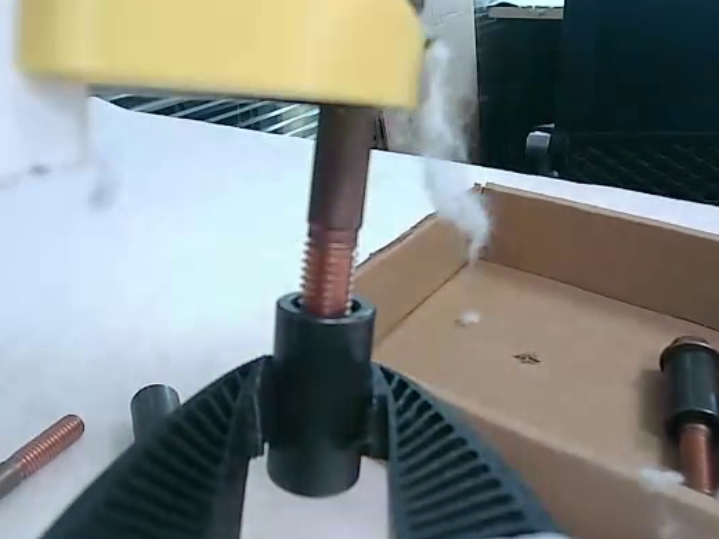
Less than 0.5 meters between the lens and the cardboard box @ (604, 246)? Format: JSON
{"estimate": true}
distance from camera to pixel (112, 402)? (in m) Format: JSON
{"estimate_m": 0.256}
Can you tell me whether the table @ (53, 339) or the upright sleeve @ (321, 366) is closer to the camera? Format: JSON
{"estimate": "upright sleeve"}
Taking pixel (104, 484) as the reference, how far behind it is pixel (492, 47) in depth? (in m) Format: JSON
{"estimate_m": 1.303}
Compute the depth of pixel (602, 72) in camera coordinates. (in m) Format: JSON
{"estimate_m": 0.660}
Find the real distance, not the image one, between pixel (112, 402) and the upright sleeve @ (321, 366). (in m) Format: JSON
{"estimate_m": 0.176}
quick check: pixel (555, 427) or pixel (480, 471) closer to cam? Format: JSON
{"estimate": "pixel (480, 471)"}
What distance separates the table @ (53, 339) from the cardboard box @ (604, 246)? (in m) Format: JSON
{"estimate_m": 0.260}
